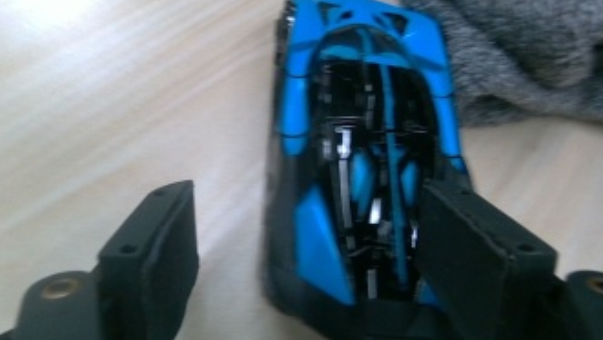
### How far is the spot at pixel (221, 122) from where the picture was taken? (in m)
0.153

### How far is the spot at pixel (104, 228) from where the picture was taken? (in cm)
12.4

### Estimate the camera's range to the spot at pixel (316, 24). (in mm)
151

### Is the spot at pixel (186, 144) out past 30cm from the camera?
No

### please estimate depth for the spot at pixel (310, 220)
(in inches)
4.7

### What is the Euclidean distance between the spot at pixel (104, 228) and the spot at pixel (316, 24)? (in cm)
10.5

